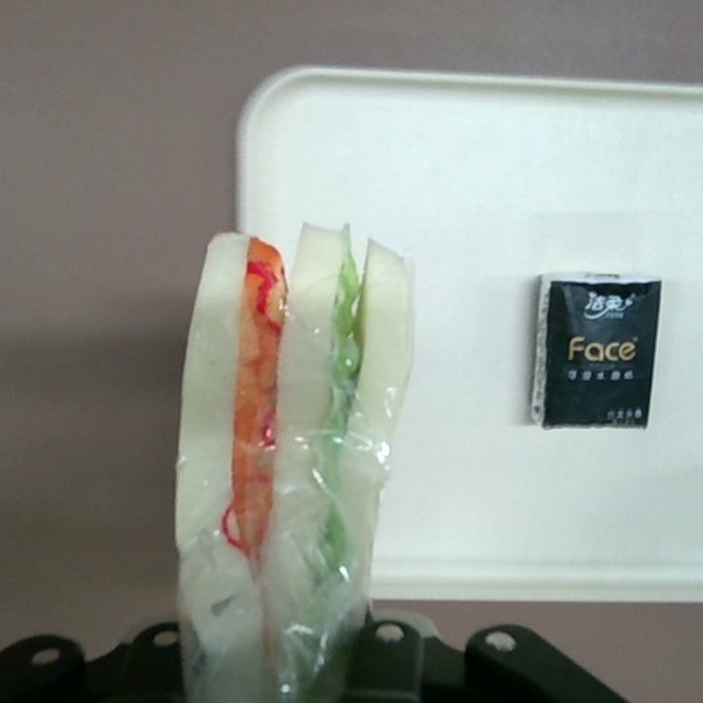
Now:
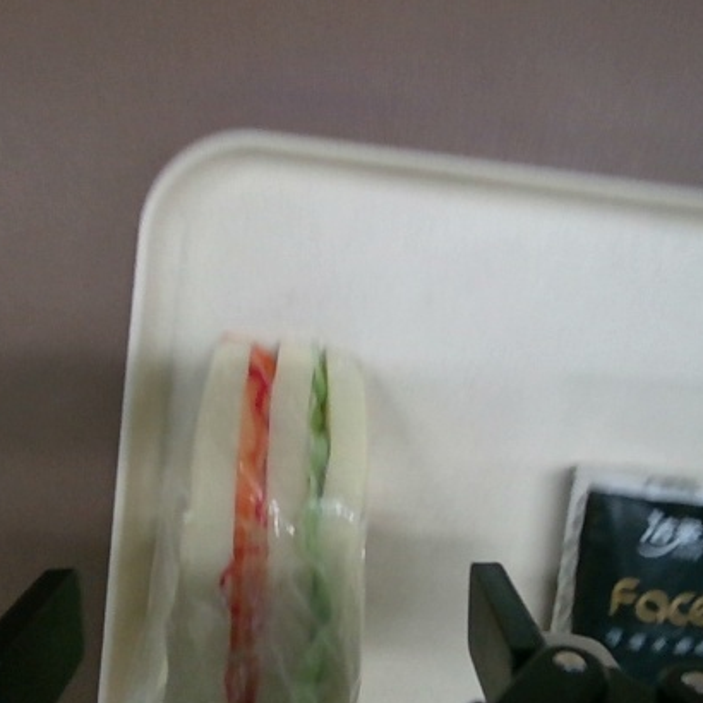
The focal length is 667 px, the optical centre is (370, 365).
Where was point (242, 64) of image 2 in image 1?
[294, 18]
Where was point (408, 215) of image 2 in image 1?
[417, 114]
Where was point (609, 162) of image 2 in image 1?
[549, 64]
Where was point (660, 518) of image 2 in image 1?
[596, 295]
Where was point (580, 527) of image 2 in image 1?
[547, 310]
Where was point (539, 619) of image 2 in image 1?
[526, 380]
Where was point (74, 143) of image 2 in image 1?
[184, 85]
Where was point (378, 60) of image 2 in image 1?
[387, 7]
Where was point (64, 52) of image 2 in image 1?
[170, 21]
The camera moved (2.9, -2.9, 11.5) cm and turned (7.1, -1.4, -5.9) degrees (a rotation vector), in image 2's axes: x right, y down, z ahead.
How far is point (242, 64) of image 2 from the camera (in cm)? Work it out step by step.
Same point in image 1: (294, 18)
Lens distortion: small
Corrected for the turn = (294, 18) rotated by (-7.1, 1.4, 5.9) degrees = (344, 113)
Parallax in x = 344 - 242 = 102 px
Pixels from centre = 344 - 370 = -26 px
Depth = (focal length · move right - pixels from centre · move ahead) / parallax = (667 · 2.9 - (-26) · 11.5) / 102 = (1934.3 - (-299)) / 102 = 2233.3 / 102 = 21.9 cm
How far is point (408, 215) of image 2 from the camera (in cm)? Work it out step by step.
Same point in image 1: (417, 114)
Lens distortion: small
Corrected for the turn = (417, 114) rotated by (-7.1, 1.4, 5.9) degrees = (452, 211)
Parallax in x = 452 - 408 = 44 px
Pixels from centre = 452 - 370 = 82 px
Depth = (focal length · move right - pixels from centre · move ahead) / parallax = (667 · 2.9 - 82 · 11.5) / 44 = (1934.3 - 943) / 44 = 991.3 / 44 = 22.5 cm
